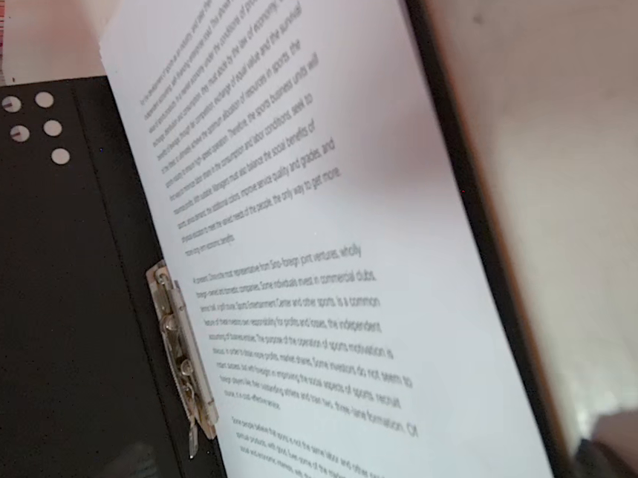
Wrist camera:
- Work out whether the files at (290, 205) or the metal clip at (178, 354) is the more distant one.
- The metal clip
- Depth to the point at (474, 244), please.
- 10.2 cm
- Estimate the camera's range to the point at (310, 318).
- 16.4 cm
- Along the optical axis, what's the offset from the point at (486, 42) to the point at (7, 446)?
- 14.4 cm
